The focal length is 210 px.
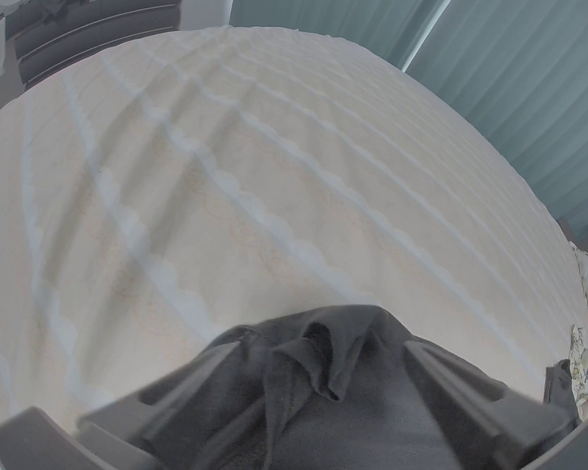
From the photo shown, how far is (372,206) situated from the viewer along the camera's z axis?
18.6cm

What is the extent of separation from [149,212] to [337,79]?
1.366 ft

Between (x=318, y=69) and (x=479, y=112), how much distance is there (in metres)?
1.113

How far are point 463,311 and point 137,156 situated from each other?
0.324 m

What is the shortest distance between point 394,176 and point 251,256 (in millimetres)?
190

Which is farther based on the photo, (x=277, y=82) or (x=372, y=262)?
(x=277, y=82)

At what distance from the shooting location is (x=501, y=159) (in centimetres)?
57.8

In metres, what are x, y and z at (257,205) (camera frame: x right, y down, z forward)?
(-0.028, -0.022, 0.156)

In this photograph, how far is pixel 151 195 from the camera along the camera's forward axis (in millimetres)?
135

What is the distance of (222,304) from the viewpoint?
0.115 metres

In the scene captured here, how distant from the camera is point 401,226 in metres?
0.184

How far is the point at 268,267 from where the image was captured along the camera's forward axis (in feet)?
0.438

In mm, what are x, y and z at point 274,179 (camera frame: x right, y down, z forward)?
(-17, -46, 173)

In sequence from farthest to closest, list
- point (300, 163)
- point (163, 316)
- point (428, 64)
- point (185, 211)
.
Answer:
point (428, 64), point (300, 163), point (185, 211), point (163, 316)

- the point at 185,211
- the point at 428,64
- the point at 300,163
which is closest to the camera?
the point at 185,211

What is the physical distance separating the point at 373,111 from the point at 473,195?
0.757 ft

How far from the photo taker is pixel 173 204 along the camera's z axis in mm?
136

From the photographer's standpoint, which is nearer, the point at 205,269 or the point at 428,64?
the point at 205,269

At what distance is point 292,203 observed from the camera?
0.539 feet

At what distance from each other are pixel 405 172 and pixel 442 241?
0.335 ft

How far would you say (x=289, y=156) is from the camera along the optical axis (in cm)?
19.3

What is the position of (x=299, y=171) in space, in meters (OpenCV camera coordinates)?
(0.004, -0.057, 0.185)
